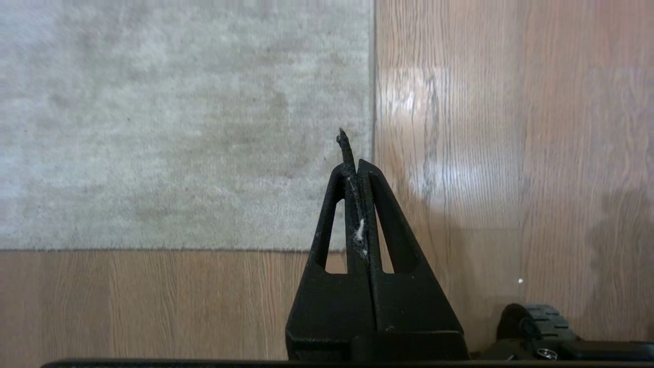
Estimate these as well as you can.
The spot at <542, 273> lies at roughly 60.9 centimeters from the camera.
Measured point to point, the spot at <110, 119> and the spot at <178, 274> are 31.5 centimeters apart.
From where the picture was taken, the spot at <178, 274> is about 61.7 centimeters away.
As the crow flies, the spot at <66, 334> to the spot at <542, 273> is 90.2 centimeters.
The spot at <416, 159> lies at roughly 61.3 centimeters from the camera.
